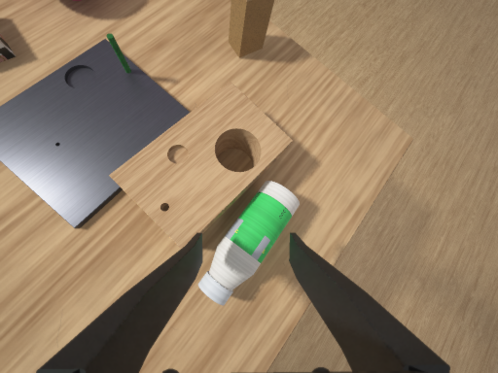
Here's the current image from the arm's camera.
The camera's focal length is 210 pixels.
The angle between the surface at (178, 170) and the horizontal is 0°.
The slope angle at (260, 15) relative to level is 90°.
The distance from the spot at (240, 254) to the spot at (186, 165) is 9 cm.
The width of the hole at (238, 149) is 4 cm.
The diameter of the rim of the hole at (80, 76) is 3 cm.
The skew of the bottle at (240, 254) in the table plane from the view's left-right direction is 54°.
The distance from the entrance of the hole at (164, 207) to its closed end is 1 cm.
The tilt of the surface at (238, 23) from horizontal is 89°.
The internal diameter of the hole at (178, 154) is 2 cm.
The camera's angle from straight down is 16°.
